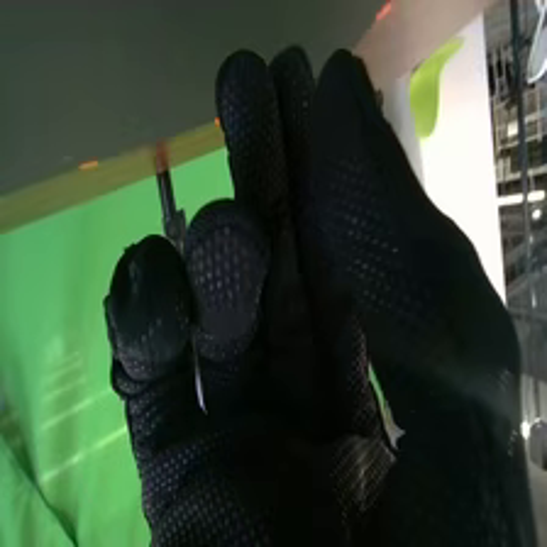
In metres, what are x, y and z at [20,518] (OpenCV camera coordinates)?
(-0.972, 0.530, 1.046)

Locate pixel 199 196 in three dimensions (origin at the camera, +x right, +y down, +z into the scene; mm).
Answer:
(-345, -189, 1236)

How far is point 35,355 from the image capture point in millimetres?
1056

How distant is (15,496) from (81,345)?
0.373m

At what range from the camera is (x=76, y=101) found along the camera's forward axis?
0.204 m

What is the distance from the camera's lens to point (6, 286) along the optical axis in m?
1.024

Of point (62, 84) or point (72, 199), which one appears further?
point (72, 199)

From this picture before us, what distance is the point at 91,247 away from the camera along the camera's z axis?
1.132m

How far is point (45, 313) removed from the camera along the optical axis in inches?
42.08

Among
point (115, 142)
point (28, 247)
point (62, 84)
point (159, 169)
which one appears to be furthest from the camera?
point (28, 247)

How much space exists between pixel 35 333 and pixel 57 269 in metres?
0.154

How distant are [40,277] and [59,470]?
17.24 inches

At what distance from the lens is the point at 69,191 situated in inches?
13.30

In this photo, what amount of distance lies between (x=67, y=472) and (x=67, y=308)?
37.1cm

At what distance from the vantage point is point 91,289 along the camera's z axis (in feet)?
3.701

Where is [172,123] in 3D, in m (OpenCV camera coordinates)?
(-0.109, -0.088, 0.289)

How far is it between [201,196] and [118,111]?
3.382 feet

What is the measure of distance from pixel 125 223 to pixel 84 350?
334mm

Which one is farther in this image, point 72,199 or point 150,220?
point 150,220

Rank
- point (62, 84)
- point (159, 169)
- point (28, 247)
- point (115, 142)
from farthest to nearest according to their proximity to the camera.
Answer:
point (28, 247), point (159, 169), point (115, 142), point (62, 84)

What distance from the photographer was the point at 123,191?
1185 mm

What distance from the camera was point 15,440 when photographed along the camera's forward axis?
1.036 meters
